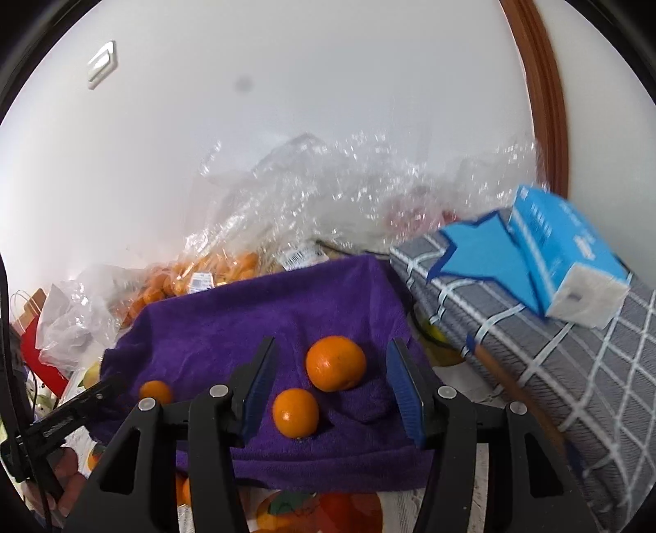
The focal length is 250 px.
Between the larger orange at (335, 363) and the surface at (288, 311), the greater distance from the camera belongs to the surface at (288, 311).
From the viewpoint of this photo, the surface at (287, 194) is 348 mm away.
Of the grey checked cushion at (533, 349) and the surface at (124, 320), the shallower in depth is the grey checked cushion at (533, 349).
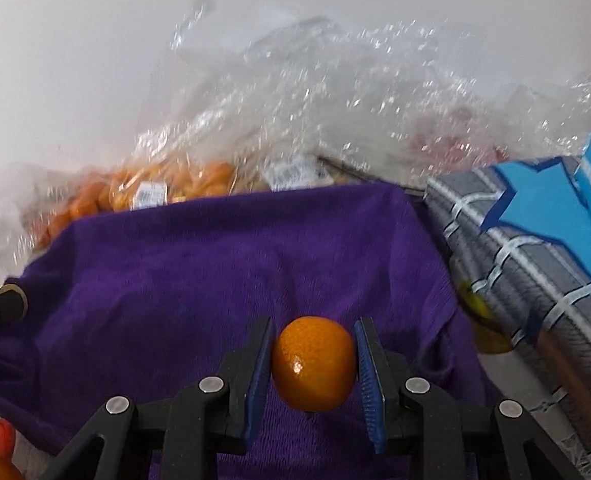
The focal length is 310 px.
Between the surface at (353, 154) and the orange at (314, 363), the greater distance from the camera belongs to the surface at (353, 154).
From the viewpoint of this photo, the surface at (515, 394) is 118 mm away.
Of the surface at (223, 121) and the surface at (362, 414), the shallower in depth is the surface at (362, 414).
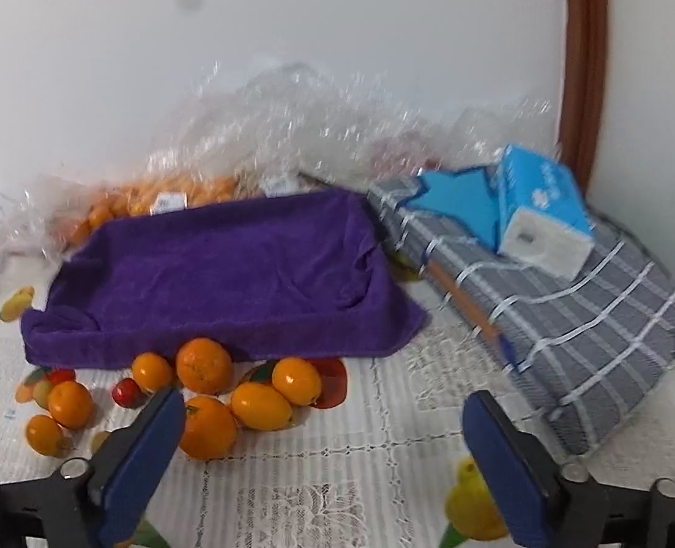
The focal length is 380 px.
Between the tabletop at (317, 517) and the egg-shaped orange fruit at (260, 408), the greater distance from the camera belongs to the egg-shaped orange fruit.
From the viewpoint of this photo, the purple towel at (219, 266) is 386 mm away.
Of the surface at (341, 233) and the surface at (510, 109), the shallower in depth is the surface at (341, 233).
